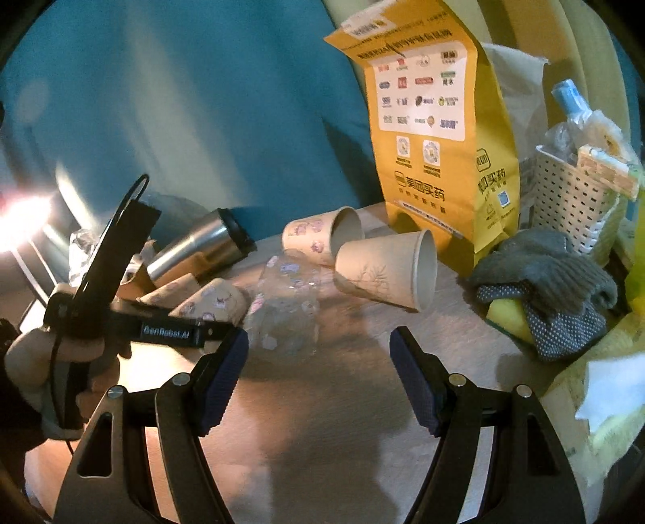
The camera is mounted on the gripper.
the spot at x=369, y=398 range from camera (cm): 16.7
the yellow bag at x=435, y=133 depth (from camera) (cm): 16.5
